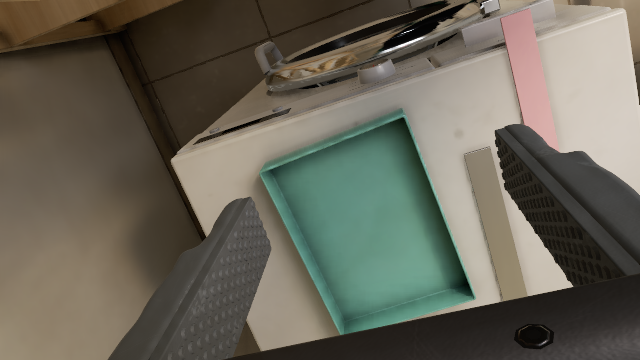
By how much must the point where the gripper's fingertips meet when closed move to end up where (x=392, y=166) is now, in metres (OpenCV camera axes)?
(0.076, -0.023, 0.472)

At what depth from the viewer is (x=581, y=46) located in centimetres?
58.6

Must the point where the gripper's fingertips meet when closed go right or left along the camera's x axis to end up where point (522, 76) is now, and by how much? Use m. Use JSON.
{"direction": "right", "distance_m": 0.225}

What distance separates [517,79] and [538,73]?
0.081 ft

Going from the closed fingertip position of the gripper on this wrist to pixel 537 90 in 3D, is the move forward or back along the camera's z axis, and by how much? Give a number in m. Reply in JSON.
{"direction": "forward", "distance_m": 0.419}

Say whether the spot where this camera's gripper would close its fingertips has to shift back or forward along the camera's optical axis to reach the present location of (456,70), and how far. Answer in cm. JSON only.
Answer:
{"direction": "forward", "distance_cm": 42.4}

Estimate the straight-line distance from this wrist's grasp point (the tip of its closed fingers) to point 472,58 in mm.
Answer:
477

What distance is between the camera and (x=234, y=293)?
0.151 meters

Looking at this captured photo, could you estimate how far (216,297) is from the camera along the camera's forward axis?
0.139 m

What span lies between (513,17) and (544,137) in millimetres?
155

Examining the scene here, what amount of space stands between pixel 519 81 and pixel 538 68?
0.026 metres

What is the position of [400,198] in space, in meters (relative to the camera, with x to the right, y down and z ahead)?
(0.109, 0.025, 0.672)

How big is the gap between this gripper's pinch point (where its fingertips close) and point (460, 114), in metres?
0.478

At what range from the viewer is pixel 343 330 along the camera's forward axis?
28.81 inches

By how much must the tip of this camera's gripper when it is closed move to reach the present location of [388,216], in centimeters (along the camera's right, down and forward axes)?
(7.4, 4.6, 49.9)

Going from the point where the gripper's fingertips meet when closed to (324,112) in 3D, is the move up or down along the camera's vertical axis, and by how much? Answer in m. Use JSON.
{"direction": "up", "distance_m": 0.092}

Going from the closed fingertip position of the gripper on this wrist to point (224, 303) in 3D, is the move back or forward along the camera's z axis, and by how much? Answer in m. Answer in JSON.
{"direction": "back", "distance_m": 0.042}

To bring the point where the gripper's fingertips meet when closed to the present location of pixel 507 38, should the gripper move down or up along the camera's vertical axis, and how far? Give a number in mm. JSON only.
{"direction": "up", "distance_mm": 173}

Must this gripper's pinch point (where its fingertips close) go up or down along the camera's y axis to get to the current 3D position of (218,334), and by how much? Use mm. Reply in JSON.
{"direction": "down", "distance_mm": 36}

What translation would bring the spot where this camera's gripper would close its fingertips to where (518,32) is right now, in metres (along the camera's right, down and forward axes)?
(0.213, -0.179, 0.398)
